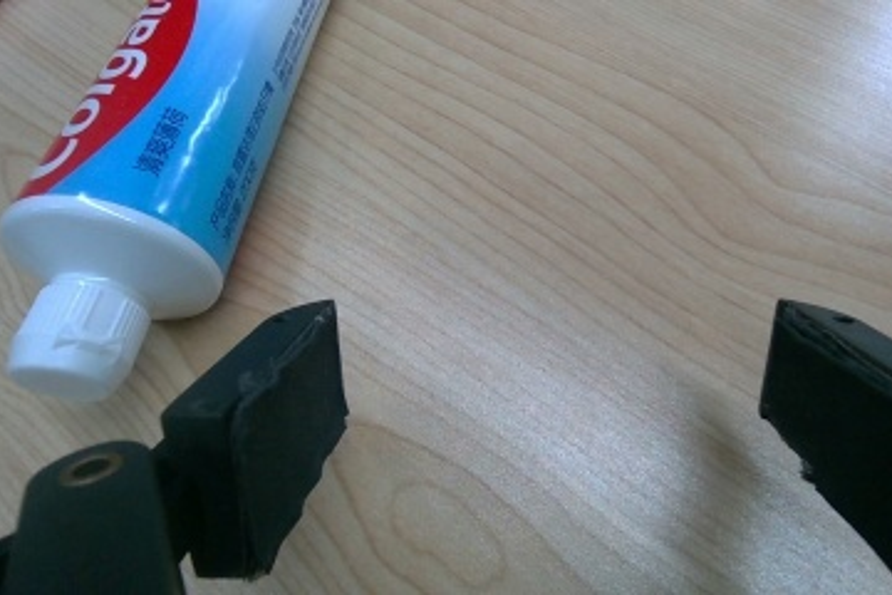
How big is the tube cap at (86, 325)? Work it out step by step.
Real span ~ 2.1 cm
Endpoints: (52, 395), (107, 284)
Apparent span = sqrt((107 - 52)**2 + (395 - 284)**2) = 124 px
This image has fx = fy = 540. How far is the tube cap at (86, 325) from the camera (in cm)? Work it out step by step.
Depth = focal length * real span / apparent span = 540 * 2.1 / 124 = 9.1 cm
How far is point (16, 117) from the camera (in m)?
0.16
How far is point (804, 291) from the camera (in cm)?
12.9
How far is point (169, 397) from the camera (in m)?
0.12
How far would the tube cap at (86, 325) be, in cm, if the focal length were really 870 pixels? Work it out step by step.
Depth = focal length * real span / apparent span = 870 * 2.1 / 124 = 14.7 cm
